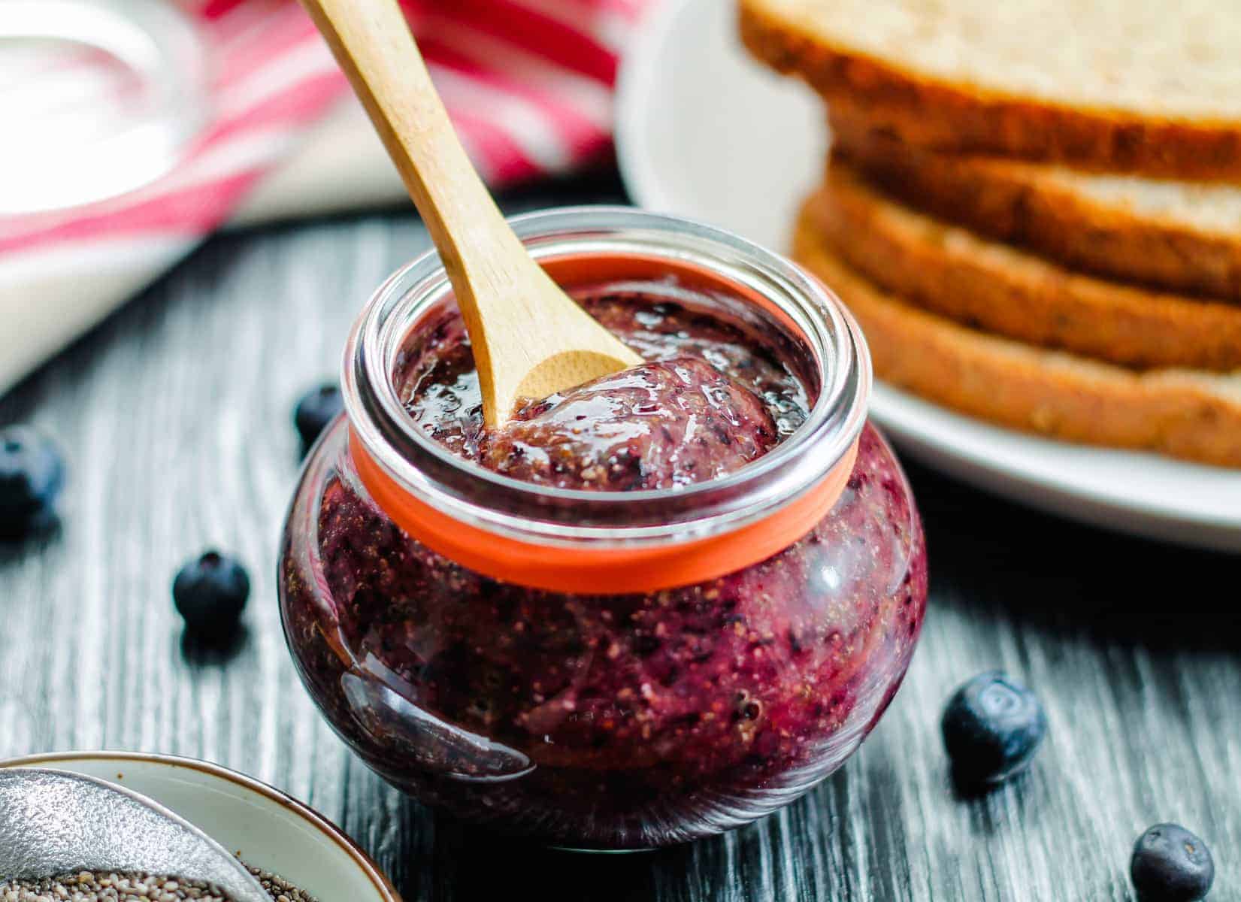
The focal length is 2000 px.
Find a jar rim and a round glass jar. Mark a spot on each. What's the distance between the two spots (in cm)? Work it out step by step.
Jar rim: at (611, 507), depth ≈ 23.5 cm
Round glass jar: at (597, 579), depth ≈ 23.9 cm
Difference across the image ≈ 0.9 cm
Depth difference = 23.9 - 23.5 = 0.4 cm
Total distance = √(difference across the image² + depth difference²) = √(0.9² + 0.4²) = 1.0 cm
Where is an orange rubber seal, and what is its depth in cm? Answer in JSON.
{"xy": [598, 560], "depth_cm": 23.8}
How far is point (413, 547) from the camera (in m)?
0.25
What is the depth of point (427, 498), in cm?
24.1
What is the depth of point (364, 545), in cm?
25.5
